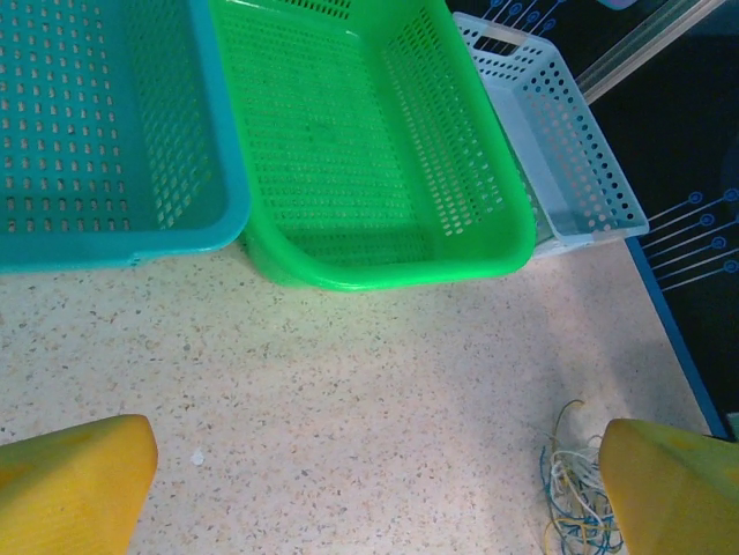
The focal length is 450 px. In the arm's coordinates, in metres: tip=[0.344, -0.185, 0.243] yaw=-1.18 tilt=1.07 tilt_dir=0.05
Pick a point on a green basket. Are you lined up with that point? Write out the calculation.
Green basket: at (386, 184)
Going straight down, the gripper lands at: (173, 489)
Gap right in the picture ≈ 0.142 m
Gap up in the picture ≈ 0.285 m
Picture right, in the arm's axes = (cos(yaw), sin(yaw)) = (cos(-1.18), sin(-1.18)) = (0.381, -0.925)
Picture up, in the arm's axes = (-sin(yaw), cos(yaw)) = (0.925, 0.381)
Move = gap right × picture right + gap up × picture up = 0.142 × (0.381, -0.925) + 0.285 × (0.925, 0.381) = (0.318, -0.023) m
New position = tip + move = (0.344, -0.185) + (0.318, -0.023) = (0.662, -0.208) m
Length of the move = √(0.318² + (-0.023)²) = 0.319 m
Lined up (within 0.02 m)? 0.319 ≥ 0.02, so no
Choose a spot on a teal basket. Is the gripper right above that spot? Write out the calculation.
Teal basket: at (121, 162)
Going straight down, the gripper lands at: (173, 489)
Gap right in the picture ≈ -0.082 m
Gap up in the picture ≈ 0.208 m
Picture right, in the arm's axes = (cos(yaw), sin(yaw)) = (cos(-1.18), sin(-1.18)) = (0.381, -0.925)
Picture up, in the arm's axes = (-sin(yaw), cos(yaw)) = (0.925, 0.381)
Move = gap right × picture right + gap up × picture up = -0.082 × (0.381, -0.925) + 0.208 × (0.925, 0.381) = (0.161, 0.155) m
New position = tip + move = (0.344, -0.185) + (0.161, 0.155) = (0.505, -0.030) m
Length of the move = √(0.161² + 0.155²) = 0.223 m
Lined up (within 0.02 m)? 0.223 ≥ 0.02, so no
